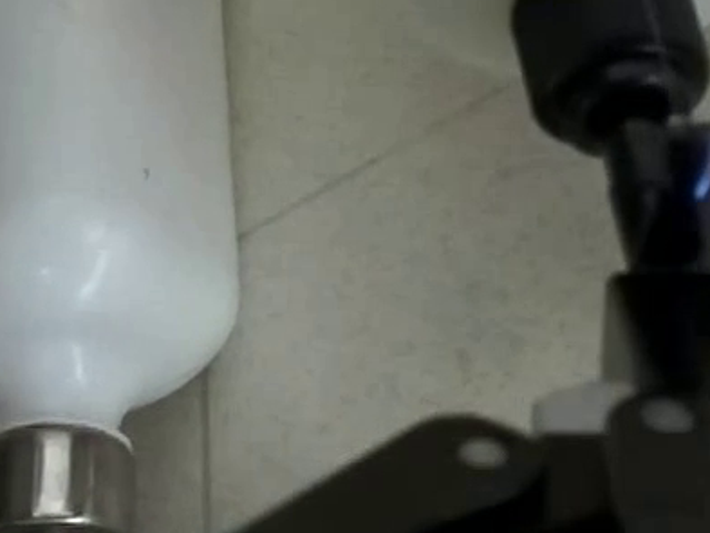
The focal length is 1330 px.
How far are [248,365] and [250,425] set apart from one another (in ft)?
0.05

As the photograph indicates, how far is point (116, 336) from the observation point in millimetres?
264

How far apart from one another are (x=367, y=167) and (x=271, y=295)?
36 millimetres

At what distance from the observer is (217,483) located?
28.9 centimetres

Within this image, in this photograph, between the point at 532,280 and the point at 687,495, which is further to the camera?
the point at 532,280

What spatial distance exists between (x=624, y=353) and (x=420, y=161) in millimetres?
137

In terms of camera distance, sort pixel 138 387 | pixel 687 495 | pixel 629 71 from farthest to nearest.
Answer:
pixel 138 387 → pixel 629 71 → pixel 687 495

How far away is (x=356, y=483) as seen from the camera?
11.6cm

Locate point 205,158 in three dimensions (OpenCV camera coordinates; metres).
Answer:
(-0.033, -0.024, 0.291)

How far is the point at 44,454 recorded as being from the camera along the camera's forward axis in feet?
0.83

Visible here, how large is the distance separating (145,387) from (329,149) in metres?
0.07

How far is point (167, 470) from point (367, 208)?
7.4 cm

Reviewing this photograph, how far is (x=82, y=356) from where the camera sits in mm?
261

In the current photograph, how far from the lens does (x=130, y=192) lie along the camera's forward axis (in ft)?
0.87

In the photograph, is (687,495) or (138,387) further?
(138,387)

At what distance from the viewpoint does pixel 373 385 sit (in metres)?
0.27

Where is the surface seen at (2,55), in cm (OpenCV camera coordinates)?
(-7.3, -4.4, 27.6)

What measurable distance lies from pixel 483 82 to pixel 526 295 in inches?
2.08

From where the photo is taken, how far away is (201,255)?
0.913 feet

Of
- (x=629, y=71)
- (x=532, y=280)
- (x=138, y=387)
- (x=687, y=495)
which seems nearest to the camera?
(x=687, y=495)

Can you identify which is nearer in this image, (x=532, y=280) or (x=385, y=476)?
(x=385, y=476)

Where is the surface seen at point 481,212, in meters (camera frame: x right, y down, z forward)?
(0.025, -0.011, 0.265)

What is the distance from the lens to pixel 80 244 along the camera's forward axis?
0.26 metres
